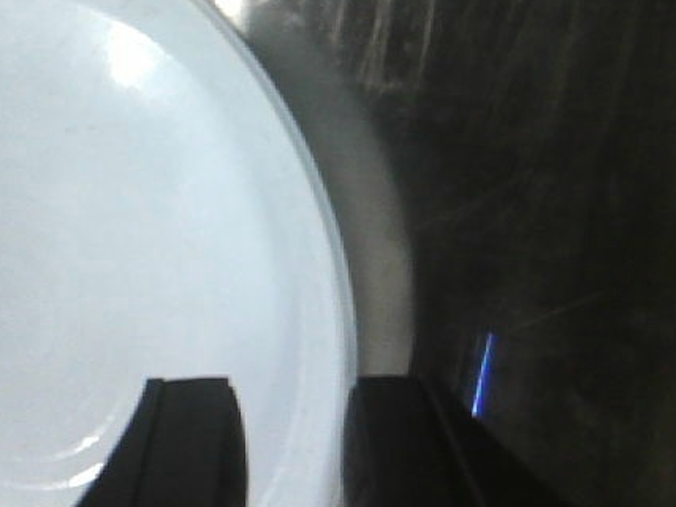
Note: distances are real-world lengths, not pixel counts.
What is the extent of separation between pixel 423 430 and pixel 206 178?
97 millimetres

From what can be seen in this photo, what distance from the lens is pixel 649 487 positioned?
0.17 meters

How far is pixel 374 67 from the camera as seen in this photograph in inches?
6.73

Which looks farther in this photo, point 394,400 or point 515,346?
point 515,346

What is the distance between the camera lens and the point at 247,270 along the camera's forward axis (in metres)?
0.18

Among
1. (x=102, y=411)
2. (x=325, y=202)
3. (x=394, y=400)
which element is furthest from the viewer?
(x=102, y=411)

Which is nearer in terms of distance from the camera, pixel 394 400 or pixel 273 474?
pixel 394 400

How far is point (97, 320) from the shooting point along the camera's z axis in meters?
0.19

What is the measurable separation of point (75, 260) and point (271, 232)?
53 mm

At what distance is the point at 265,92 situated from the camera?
0.515 feet

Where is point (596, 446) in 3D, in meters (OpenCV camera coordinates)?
(0.054, 0.040, 0.171)

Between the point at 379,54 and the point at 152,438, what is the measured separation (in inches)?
4.19

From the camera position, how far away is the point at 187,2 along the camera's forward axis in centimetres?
15.5

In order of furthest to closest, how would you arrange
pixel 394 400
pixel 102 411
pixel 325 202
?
1. pixel 102 411
2. pixel 325 202
3. pixel 394 400

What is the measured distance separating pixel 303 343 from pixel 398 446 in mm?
81

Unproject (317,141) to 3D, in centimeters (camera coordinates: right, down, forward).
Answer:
(-0.5, -2.5, 17.5)

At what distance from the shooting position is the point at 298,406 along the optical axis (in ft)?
0.57

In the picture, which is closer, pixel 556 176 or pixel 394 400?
pixel 394 400

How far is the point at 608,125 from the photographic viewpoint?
0.16 meters

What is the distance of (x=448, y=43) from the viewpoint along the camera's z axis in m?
0.17

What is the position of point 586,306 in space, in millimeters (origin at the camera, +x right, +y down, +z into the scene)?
(51, 11, 167)

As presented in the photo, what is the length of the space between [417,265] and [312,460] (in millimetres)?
48
